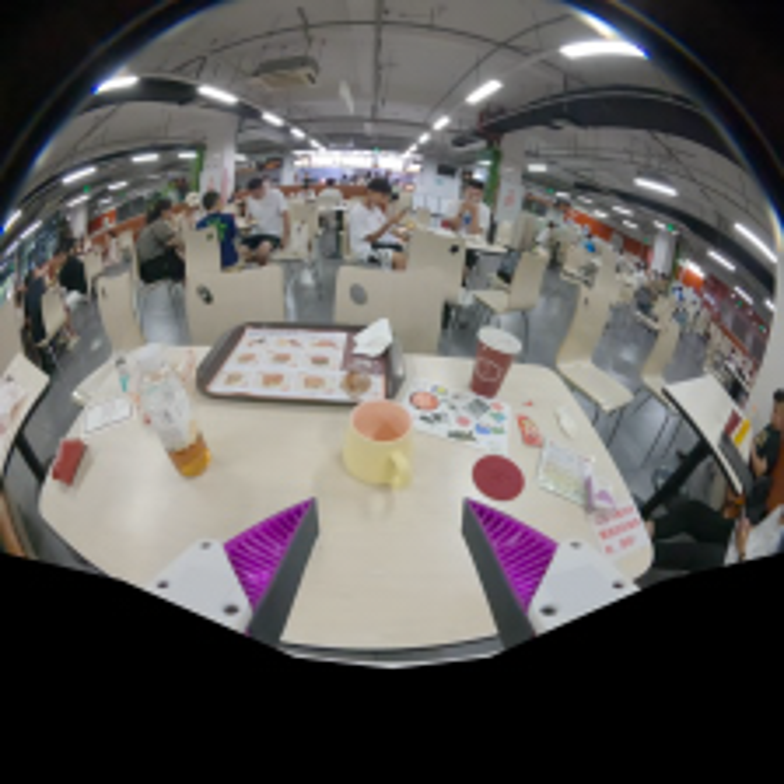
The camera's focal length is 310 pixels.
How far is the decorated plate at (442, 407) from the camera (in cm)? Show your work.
Actual size ≈ 19.3 cm
Opposite edges: (406, 400), (504, 428)
Size in the image = √((504 - 406)² + (428 - 400)²) = 102 px
Distance from the camera = focal length · actual size / size in the image = 310 · 19.3 / 102 = 58.7 cm
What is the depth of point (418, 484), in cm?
43.0
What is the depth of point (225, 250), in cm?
199.4
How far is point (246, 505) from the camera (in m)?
0.363
